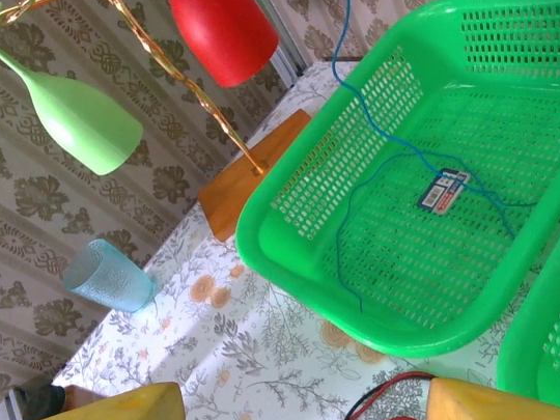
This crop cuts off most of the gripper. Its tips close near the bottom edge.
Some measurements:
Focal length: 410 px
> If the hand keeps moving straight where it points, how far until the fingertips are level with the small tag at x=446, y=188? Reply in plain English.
The approach depth from the fingertips to the small tag at x=446, y=188 is about 33.5 centimeters.
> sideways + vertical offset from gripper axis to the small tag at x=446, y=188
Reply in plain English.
To line the gripper up with the small tag at x=446, y=188 in its own frame, it should move 15.3 centimeters to the right and 5.2 centimeters down.
